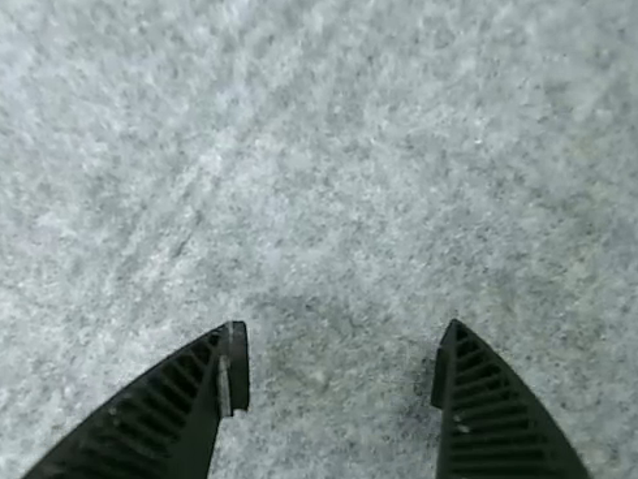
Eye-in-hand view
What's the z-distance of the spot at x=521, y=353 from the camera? About 15 centimetres
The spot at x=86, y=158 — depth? About 13 centimetres
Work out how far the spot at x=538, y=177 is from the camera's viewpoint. About 14 centimetres
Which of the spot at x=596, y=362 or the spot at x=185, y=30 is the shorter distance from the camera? The spot at x=185, y=30
